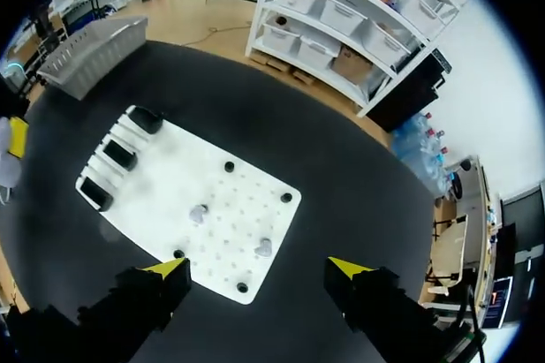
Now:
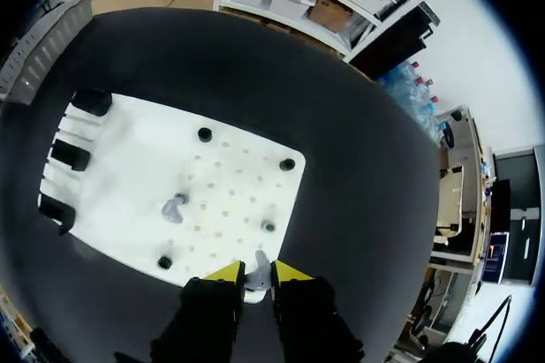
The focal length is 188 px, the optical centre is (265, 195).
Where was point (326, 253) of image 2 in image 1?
[311, 275]
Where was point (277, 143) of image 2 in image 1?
[281, 181]
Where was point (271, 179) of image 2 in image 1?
[273, 207]
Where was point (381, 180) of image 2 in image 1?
[368, 221]
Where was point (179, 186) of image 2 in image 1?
[203, 200]
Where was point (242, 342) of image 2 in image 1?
[226, 342]
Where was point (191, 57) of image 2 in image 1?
[225, 103]
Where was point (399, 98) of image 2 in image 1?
[410, 150]
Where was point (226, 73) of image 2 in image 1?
[250, 122]
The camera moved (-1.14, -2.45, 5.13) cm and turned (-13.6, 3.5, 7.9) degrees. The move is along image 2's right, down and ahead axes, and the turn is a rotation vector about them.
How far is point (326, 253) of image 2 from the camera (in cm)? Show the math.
Same point in image 1: (311, 275)
Lens distortion: too large to triangulate
Depth by eye ≈ 19.4 cm
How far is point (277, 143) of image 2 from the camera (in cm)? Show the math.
Same point in image 1: (281, 181)
Lens distortion: small
Without the rotation = (281, 181) rotated by (13.6, -3.5, -7.9) degrees = (265, 133)
Shift in x = 265 - 277 = -12 px
Pixels from centre = 265 - 265 = 0 px
Depth = (focal length * move right - pixels from centre * move ahead) / shift = (188 * (-1.14) - 0 * 5.13) / (-12) = (-214.32 - 0) / (-12) = -214.32 / (-12) = 17.9 cm
